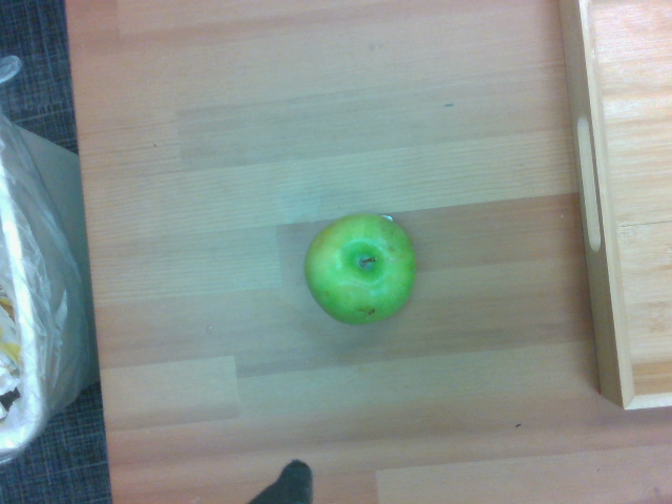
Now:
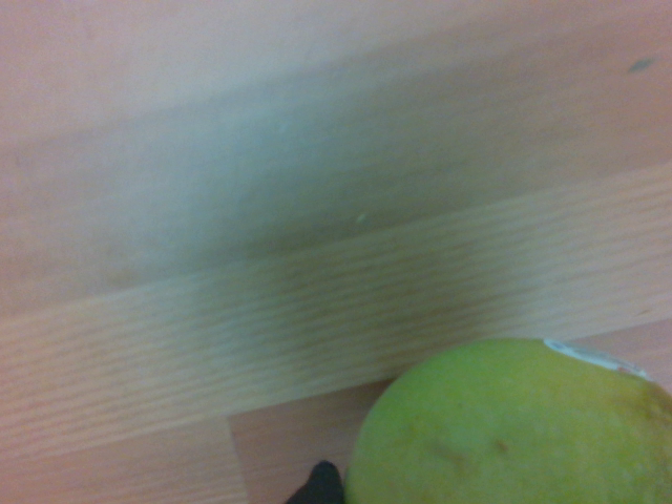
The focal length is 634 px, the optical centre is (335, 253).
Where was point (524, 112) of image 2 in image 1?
[373, 135]
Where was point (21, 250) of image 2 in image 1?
[211, 162]
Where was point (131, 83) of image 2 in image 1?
[254, 114]
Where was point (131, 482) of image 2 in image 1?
[230, 250]
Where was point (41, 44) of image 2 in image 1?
[230, 100]
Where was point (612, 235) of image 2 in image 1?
[401, 178]
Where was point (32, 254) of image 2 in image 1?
[214, 163]
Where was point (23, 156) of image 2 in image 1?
[218, 132]
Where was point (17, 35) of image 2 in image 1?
[224, 96]
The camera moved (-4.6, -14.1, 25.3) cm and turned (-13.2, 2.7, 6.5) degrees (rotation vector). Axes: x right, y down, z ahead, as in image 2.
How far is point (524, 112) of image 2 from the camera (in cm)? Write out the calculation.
Match in image 1: (373, 135)
Lens distortion: small
With the camera's turn undone = (373, 135) rotated by (13.2, -2.7, -6.5) degrees = (321, -27)
Disparity in x = 321 - 524 = -203 px
Pixels from centre = 321 - 335 = -14 px
Depth = (focal length * move right - pixels from centre * move ahead) / disparity = (634 * (-4.6) - (-14) * 25.3) / (-203) = (-2916.4 - (-354.2)) / (-203) = -2562.2 / (-203) = 12.6 cm
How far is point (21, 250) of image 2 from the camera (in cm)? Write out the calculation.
Match in image 1: (211, 162)
Lens distortion: small
With the camera's turn undone = (211, 162) rotated by (13.2, -2.7, -6.5) degrees = (152, 21)
Disparity in y = 21 - 250 = -229 px
Pixels from centre = 21 - 253 = -232 px
Depth = (focal length * move down - pixels from centre * move ahead) / disparity = (634 * (-14.1) - (-232) * 25.3) / (-229) = (-8939.4 - (-5869.6)) / (-229) = -3069.8 / (-229) = 13.4 cm
